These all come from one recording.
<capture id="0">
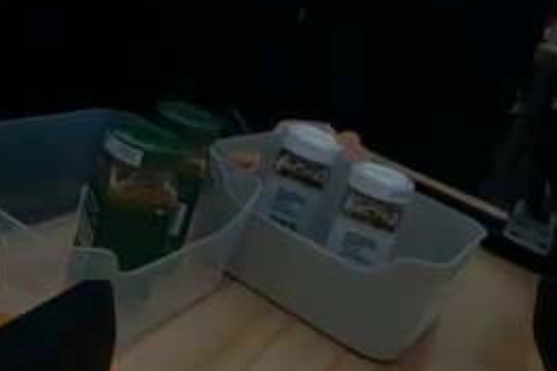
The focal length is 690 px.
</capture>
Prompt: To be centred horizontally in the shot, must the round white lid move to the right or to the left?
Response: left

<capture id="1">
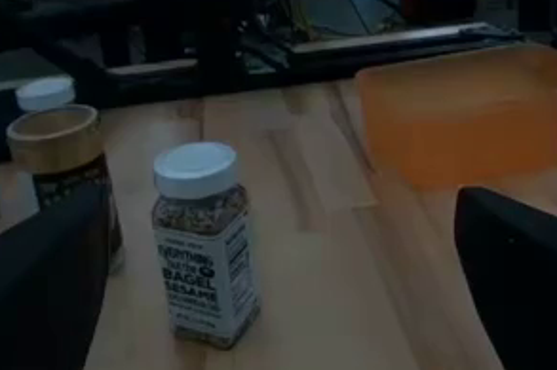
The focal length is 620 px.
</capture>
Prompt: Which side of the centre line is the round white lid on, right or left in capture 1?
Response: left

